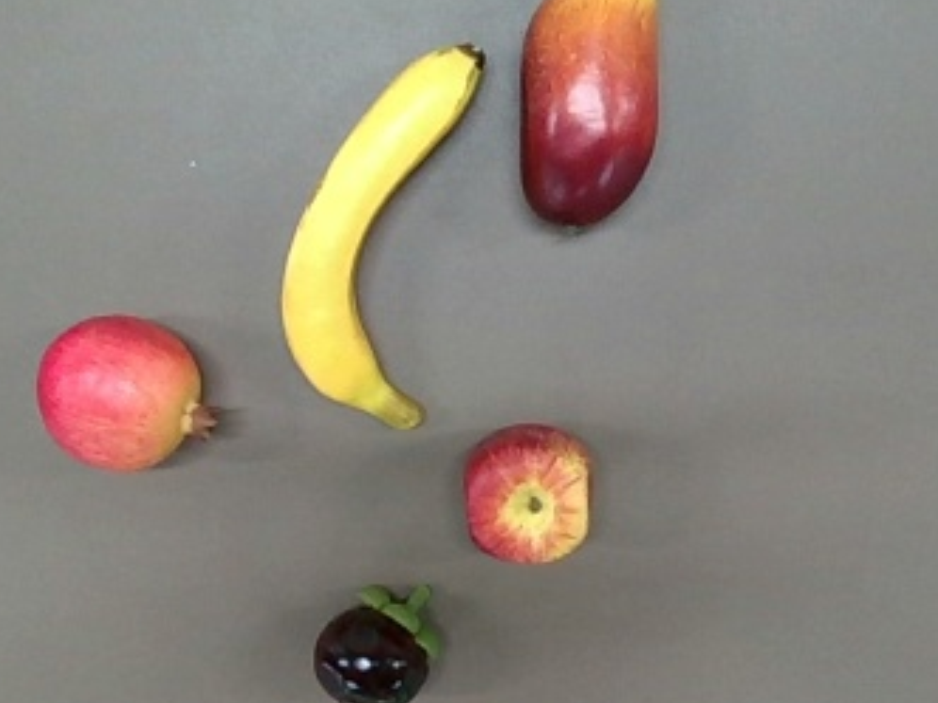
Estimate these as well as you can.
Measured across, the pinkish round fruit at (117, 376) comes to 7.6 cm.
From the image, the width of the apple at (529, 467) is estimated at 6.1 cm.
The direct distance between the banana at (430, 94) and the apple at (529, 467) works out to 18.1 cm.
